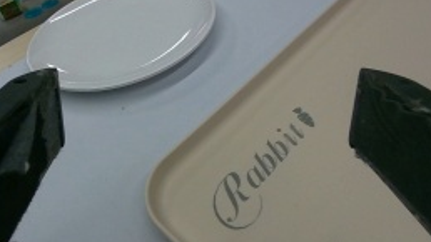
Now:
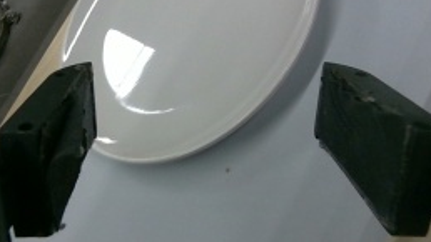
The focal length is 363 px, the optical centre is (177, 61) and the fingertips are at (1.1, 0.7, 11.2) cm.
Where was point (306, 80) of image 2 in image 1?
[185, 75]
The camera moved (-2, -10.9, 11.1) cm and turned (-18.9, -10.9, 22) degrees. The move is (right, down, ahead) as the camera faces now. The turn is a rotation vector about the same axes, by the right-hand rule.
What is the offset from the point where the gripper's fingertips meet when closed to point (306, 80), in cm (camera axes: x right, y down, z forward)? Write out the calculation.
In image 1: (185, 75)
Lens distortion: small
With the camera's turn undone = (185, 75) rotated by (18.9, 10.9, -22) degrees = (237, -65)
Parallax in y = -65 - 80 = -145 px
Pixels from centre = -65 - 61 = -126 px
Depth = (focal length * move down - pixels from centre * move ahead) / parallax = (363 * (-10.9) - (-126) * 11.1) / (-145) = (-3956.7 - (-1398.6)) / (-145) = -2558.1 / (-145) = 17.6 cm
Right of the camera = (x - centre x) * depth / focal length = (306 - 177) * 17.6 / 363 = 6.3 cm
Down from the camera = (y - centre y) * depth / focal length = (80 - 61) * 17.6 / 363 = 0.9 cm
Offset = (right, down, depth) - fingertips = (6.3, 0.9, 17.6) - (1.1, 0.7, 11.2) = (5.2, 0.2, 6.4) cm
Between the fingers? no
